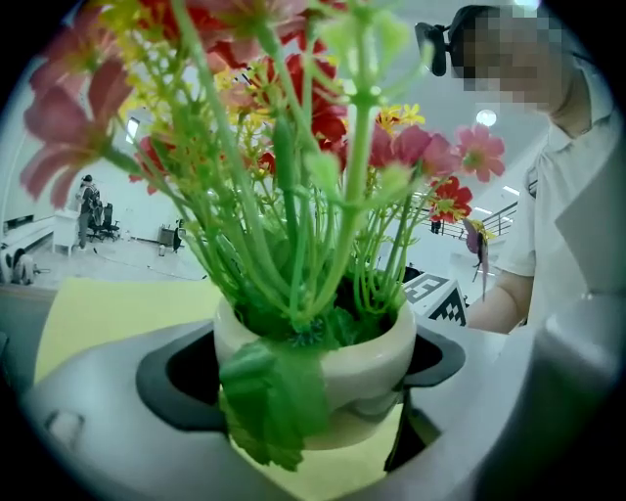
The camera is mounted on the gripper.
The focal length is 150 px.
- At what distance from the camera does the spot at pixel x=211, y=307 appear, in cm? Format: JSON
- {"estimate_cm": 50.0}
